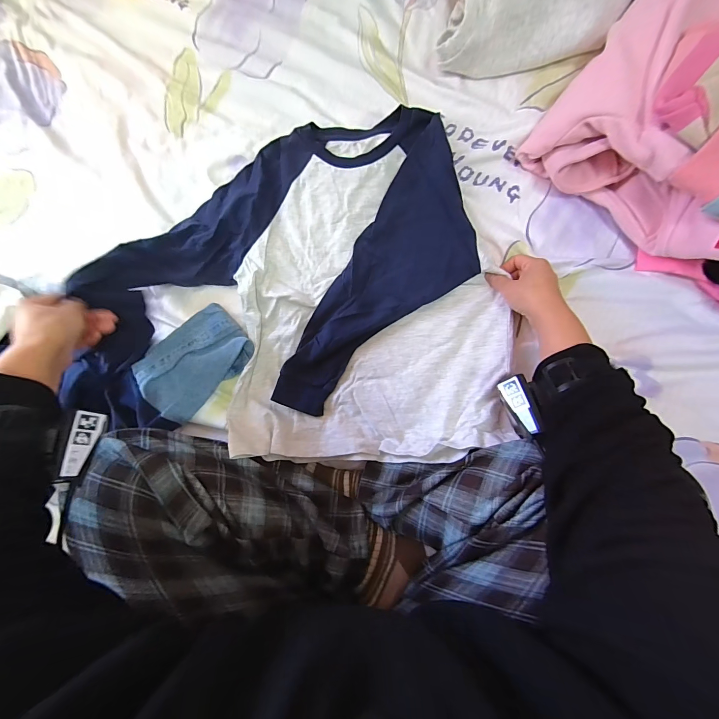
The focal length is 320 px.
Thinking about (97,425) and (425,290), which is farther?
(425,290)

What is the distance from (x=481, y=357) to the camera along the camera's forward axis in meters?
0.439

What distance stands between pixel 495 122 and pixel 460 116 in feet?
0.171

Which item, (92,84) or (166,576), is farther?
(92,84)

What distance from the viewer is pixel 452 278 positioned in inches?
17.44

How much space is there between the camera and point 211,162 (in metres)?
0.512

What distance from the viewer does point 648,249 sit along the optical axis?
0.396m

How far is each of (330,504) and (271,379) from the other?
0.645 ft

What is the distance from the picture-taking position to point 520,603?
29.8 cm

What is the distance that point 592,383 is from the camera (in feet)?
0.985

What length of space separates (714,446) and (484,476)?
302mm

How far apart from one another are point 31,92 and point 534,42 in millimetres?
819

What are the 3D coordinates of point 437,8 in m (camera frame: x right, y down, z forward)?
(0.117, -0.527, 0.483)

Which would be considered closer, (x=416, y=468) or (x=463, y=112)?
(x=416, y=468)

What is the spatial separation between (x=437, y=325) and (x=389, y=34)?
45.5 cm

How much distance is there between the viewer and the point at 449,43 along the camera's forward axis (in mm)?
432

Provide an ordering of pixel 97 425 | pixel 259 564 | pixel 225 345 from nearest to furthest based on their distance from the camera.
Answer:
1. pixel 97 425
2. pixel 259 564
3. pixel 225 345

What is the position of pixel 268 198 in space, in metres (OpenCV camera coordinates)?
(-0.139, -0.246, 0.492)

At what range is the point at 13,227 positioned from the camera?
553mm

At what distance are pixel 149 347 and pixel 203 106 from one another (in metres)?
0.395

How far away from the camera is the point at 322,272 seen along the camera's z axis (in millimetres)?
479

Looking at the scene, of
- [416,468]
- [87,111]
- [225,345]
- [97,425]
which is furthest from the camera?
[87,111]

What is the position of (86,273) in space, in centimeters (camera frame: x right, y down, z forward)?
(-35.1, -11.1, 41.4)
